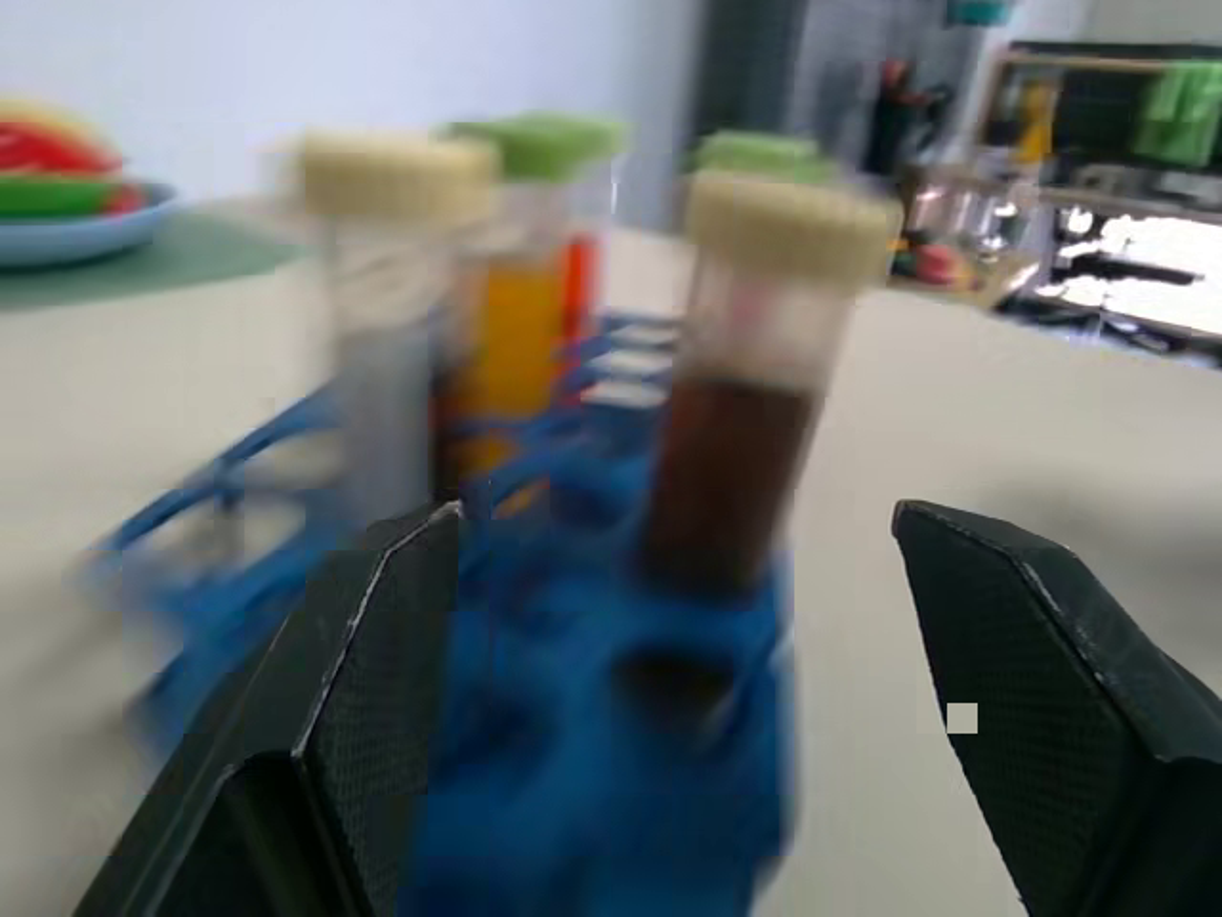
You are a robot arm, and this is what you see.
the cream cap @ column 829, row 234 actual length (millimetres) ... 36
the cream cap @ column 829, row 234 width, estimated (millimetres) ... 15
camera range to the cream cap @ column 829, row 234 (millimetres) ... 125
